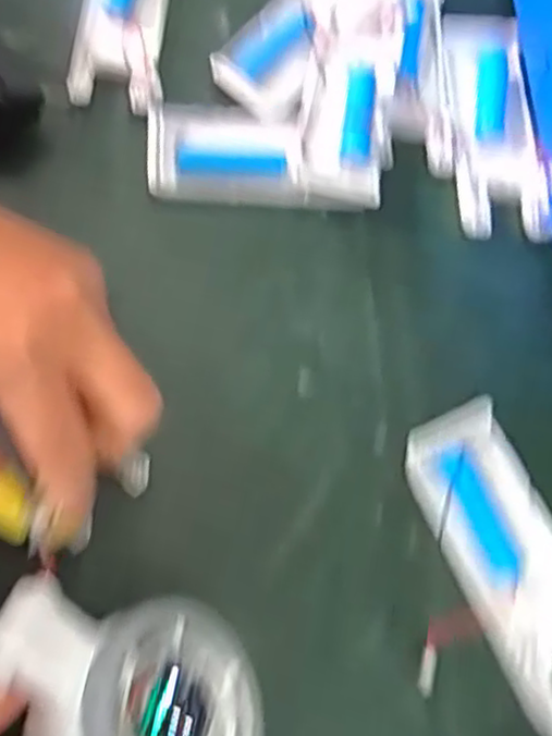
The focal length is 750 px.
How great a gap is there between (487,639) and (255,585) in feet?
0.290

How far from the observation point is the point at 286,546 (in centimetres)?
32.6

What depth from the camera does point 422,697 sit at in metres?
0.322

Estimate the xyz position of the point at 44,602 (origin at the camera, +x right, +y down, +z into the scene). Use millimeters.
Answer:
(-75, 71, 250)

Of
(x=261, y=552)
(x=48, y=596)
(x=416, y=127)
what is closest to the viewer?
(x=48, y=596)

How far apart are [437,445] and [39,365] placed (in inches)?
6.62

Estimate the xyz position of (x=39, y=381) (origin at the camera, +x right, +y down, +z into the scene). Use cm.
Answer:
(-7.8, 0.3, 24.6)

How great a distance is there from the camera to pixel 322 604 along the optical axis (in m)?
0.321

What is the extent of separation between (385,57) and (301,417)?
17.4 cm

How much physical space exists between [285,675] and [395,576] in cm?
5.6

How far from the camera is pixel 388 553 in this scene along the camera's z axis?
33.0cm

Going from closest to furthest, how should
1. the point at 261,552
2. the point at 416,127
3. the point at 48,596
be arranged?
the point at 48,596, the point at 261,552, the point at 416,127

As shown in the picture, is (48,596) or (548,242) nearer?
(48,596)

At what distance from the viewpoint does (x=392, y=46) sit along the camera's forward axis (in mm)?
353

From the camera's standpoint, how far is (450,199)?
36.0cm

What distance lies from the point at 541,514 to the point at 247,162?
0.615ft

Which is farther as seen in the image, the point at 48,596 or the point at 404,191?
the point at 404,191

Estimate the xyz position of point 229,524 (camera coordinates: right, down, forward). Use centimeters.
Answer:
(-2.1, 5.9, 32.5)

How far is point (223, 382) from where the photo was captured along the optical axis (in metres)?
0.336

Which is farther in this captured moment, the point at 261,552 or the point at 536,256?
the point at 536,256

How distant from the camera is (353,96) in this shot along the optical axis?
0.335 metres

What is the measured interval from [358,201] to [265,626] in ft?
0.577

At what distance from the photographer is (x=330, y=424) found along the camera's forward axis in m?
0.337
